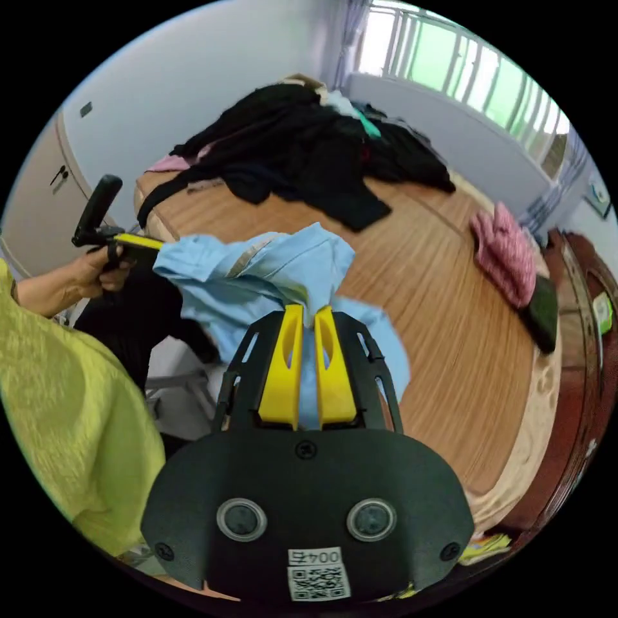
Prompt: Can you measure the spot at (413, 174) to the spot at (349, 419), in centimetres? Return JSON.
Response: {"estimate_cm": 84.8}

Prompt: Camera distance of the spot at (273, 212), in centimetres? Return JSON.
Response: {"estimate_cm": 41.2}

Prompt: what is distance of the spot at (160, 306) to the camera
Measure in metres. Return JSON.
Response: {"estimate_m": 0.333}

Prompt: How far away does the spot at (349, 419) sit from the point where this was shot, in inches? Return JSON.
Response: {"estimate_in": 2.3}

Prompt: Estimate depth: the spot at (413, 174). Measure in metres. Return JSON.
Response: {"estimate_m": 0.520}

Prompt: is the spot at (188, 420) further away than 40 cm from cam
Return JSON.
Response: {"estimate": true}

